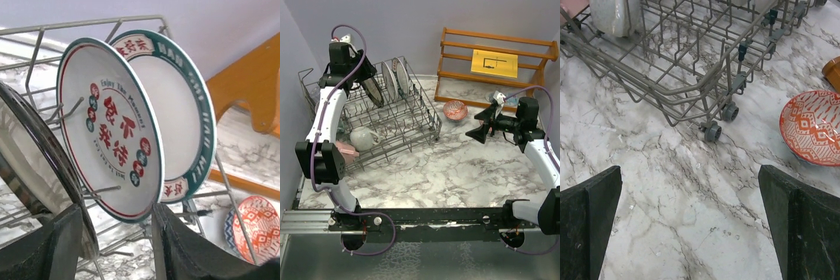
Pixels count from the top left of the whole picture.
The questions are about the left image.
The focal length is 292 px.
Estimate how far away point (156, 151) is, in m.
0.264
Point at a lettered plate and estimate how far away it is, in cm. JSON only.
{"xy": [113, 134], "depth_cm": 32.3}
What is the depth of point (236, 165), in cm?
57.9
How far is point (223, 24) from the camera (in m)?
0.424
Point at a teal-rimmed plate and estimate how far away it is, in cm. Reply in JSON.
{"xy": [183, 103], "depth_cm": 30.2}
